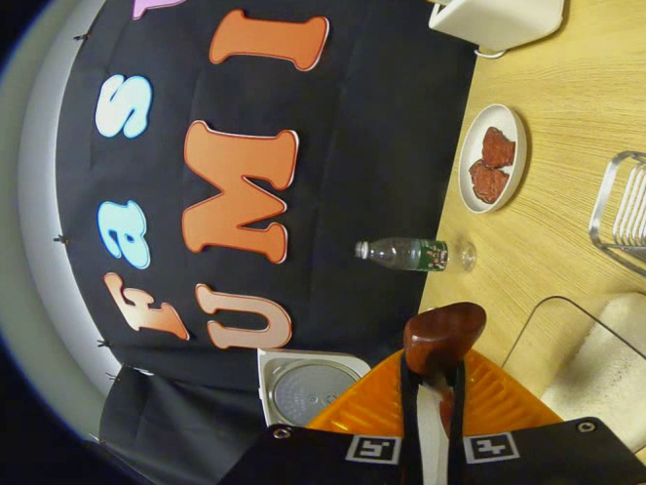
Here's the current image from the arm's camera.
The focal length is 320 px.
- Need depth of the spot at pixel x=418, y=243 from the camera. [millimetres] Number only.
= 532
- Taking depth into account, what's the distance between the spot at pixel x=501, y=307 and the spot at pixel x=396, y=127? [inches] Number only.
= 19.9
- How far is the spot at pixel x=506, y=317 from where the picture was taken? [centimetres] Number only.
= 43.6
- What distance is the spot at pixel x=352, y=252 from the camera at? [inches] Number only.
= 32.6
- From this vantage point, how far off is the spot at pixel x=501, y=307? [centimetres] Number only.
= 45.5
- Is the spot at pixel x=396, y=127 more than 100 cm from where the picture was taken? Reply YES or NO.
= NO
